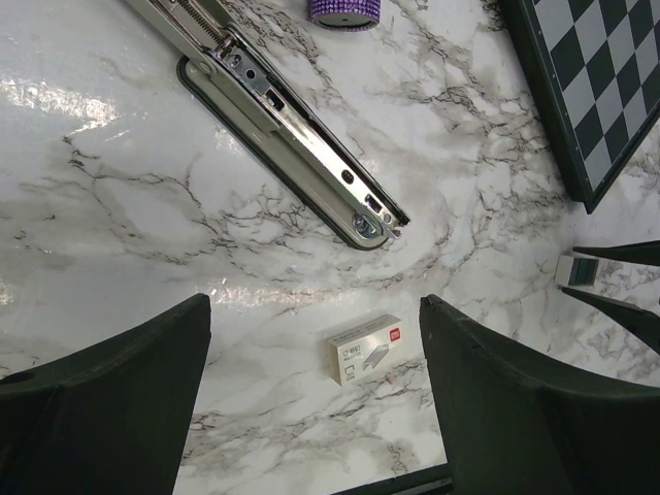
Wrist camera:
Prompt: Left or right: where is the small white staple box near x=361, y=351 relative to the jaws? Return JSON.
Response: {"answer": "right"}

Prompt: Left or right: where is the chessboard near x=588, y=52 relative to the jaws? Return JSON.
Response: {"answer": "right"}

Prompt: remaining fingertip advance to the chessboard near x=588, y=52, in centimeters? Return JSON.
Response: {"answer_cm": 25.0}

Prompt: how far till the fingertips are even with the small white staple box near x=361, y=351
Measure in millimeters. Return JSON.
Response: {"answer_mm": 41}

